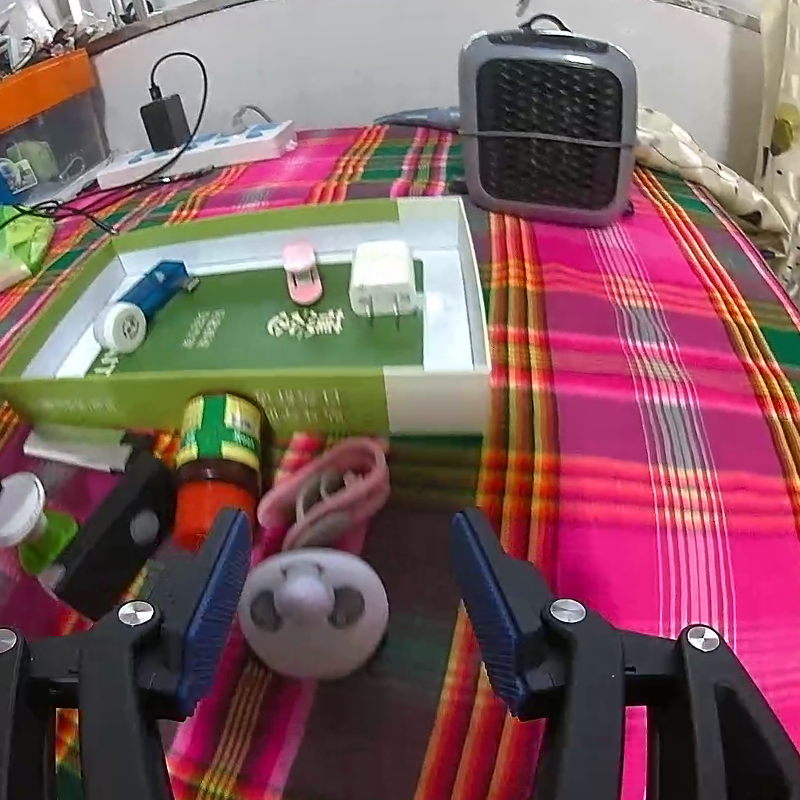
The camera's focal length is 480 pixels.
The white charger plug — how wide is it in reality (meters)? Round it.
0.03
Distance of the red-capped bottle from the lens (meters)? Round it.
0.16
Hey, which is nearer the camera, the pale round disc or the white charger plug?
pale round disc
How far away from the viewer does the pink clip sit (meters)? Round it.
0.17
